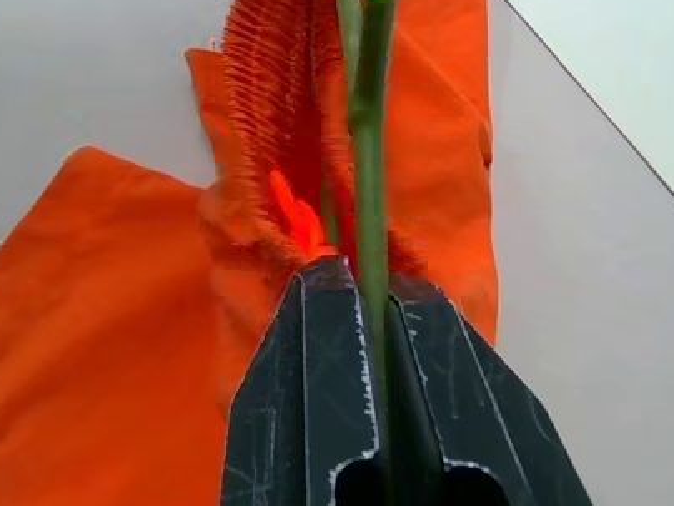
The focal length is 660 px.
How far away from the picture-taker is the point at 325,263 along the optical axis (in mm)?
85

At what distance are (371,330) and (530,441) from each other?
20 mm

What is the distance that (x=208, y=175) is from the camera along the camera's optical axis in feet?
1.061

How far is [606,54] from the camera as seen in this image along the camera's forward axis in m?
0.395

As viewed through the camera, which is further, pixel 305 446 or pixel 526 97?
pixel 526 97

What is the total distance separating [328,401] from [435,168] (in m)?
0.243

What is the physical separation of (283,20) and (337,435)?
0.315 feet

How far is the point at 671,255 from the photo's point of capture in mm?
329

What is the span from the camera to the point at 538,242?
1.061 ft

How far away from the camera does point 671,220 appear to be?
34.0cm

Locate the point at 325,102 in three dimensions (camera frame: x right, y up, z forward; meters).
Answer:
(-0.002, 0.030, 0.129)

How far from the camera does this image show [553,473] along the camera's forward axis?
2.42 inches

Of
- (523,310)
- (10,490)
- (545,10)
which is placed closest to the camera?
(10,490)

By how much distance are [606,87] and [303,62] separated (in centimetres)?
30.1

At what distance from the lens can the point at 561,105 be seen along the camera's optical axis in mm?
371

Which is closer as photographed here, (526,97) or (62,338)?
(62,338)

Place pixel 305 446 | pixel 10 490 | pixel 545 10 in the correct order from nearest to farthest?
pixel 305 446
pixel 10 490
pixel 545 10

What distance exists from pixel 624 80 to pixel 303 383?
38.0 centimetres

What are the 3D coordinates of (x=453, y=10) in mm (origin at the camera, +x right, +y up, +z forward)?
(62, 129, 350)

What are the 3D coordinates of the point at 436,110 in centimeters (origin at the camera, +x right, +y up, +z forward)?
(4.6, 6.6, 30.7)

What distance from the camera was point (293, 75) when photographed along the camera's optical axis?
133 millimetres
